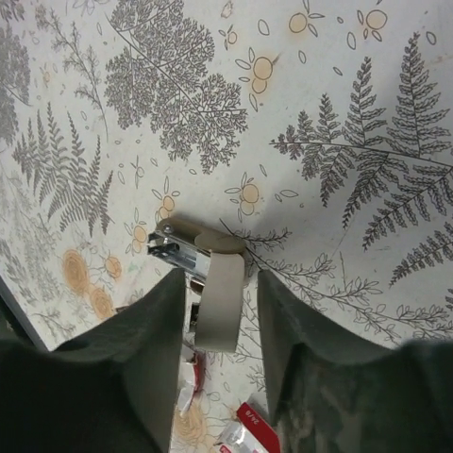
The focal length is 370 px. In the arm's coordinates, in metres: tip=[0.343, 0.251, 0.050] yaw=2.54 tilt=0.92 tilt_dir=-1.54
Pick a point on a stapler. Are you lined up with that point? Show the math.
Stapler: pixel (208, 254)
Going straight down, the gripper lands at: (235, 271)
Offset right in the image ≈ -0.028 m
Offset up in the image ≈ 0.000 m
Image right, in the arm's axes = (cos(yaw), sin(yaw)) = (cos(2.54), sin(2.54)) = (-0.824, 0.566)
Image up, in the arm's axes = (-sin(yaw), cos(yaw)) = (-0.566, -0.824)
Move = offset right × image right + offset up × image up = -0.028 × (-0.824, 0.566) + 0.000 × (-0.566, -0.824) = (0.023, -0.016) m
Goal = tip + move = (0.343, 0.251) + (0.023, -0.016) = (0.366, 0.235) m
Distance to move = √(0.023² + (-0.016)²) = 0.028 m
Lined up (within 0.02 m)? 0.028 ≥ 0.02, so no
